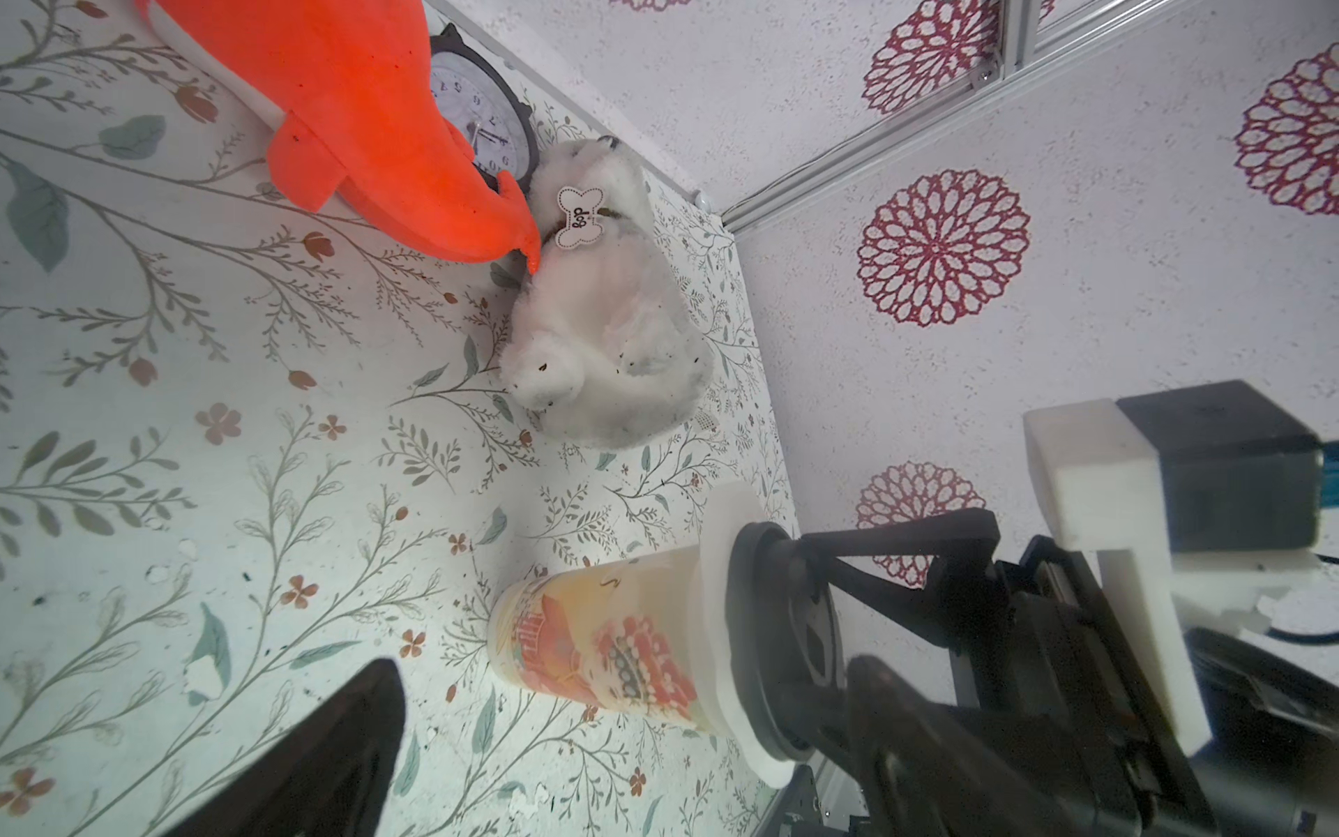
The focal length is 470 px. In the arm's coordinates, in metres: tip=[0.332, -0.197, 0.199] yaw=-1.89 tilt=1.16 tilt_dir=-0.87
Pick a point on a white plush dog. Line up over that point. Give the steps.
White plush dog: pixel (608, 340)
Where the gripper would land: (300, 659)
Offset right in the image ≈ 0.086 m
Offset up in the image ≈ 0.159 m
Image right, in the arm's axes = (cos(yaw), sin(yaw)) = (cos(-1.89), sin(-1.89)) = (-0.314, -0.949)
Image up, in the arm's axes = (-sin(yaw), cos(yaw)) = (0.949, -0.314)
Move = offset right · image right + offset up · image up = 0.086 · (-0.314, -0.949) + 0.159 · (0.949, -0.314) = (0.124, -0.132) m
Goal = tip + move = (0.332, -0.197) + (0.124, -0.132) = (0.456, -0.329) m
Length of the move = √(0.124² + (-0.132)²) = 0.181 m
Lined up before the move (within 0.02 m)? 0.181 ≥ 0.02, so no
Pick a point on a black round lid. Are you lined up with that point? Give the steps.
Black round lid: pixel (768, 629)
Where the gripper would land: (300, 659)
Offset right in the image ≈ 0.106 m
Offset up in the image ≈ 0.011 m
Image right, in the arm's axes = (cos(yaw), sin(yaw)) = (cos(-1.89), sin(-1.89)) = (-0.314, -0.949)
Image up, in the arm's axes = (-sin(yaw), cos(yaw)) = (0.949, -0.314)
Move = offset right · image right + offset up · image up = 0.106 · (-0.314, -0.949) + 0.011 · (0.949, -0.314) = (-0.023, -0.104) m
Goal = tip + move = (0.332, -0.197) + (-0.023, -0.104) = (0.309, -0.301) m
Length of the move = √((-0.023)² + (-0.104)²) = 0.107 m
Lined up (within 0.02 m)? 0.107 ≥ 0.02, so no
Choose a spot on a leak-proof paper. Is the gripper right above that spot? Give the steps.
Leak-proof paper: pixel (723, 521)
Where the gripper would land: (300, 659)
Offset right in the image ≈ 0.101 m
Offset up in the image ≈ 0.052 m
Image right, in the arm's axes = (cos(yaw), sin(yaw)) = (cos(-1.89), sin(-1.89)) = (-0.314, -0.949)
Image up, in the arm's axes = (-sin(yaw), cos(yaw)) = (0.949, -0.314)
Move = offset right · image right + offset up · image up = 0.101 · (-0.314, -0.949) + 0.052 · (0.949, -0.314) = (0.018, -0.112) m
Goal = tip + move = (0.332, -0.197) + (0.018, -0.112) = (0.350, -0.309) m
Length of the move = √(0.018² + (-0.112)²) = 0.113 m
Lined up (within 0.02 m)? 0.113 ≥ 0.02, so no
